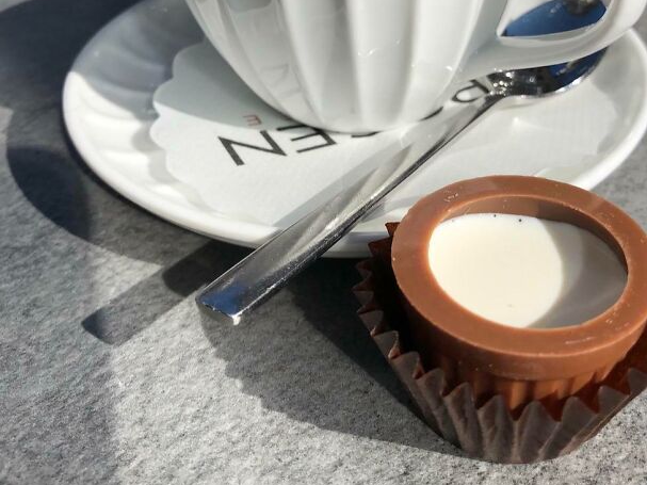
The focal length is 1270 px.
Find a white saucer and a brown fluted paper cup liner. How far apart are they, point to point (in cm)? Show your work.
White saucer: pixel (485, 150), depth ≈ 30.1 cm
Brown fluted paper cup liner: pixel (495, 415), depth ≈ 22.5 cm
Gap across the image ≈ 4.4 cm
Depth gap = 30.1 - 22.5 = 7.6 cm
Straight-line distance = √(gap across the image² + depth gap²) = √(4.4² + 7.6²) = 8.8 cm
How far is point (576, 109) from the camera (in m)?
0.316
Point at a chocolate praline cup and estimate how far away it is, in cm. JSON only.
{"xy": [511, 344], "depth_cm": 22.0}
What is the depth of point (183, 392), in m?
0.251
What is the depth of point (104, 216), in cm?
29.8
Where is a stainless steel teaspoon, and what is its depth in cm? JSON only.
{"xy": [399, 165], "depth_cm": 28.5}
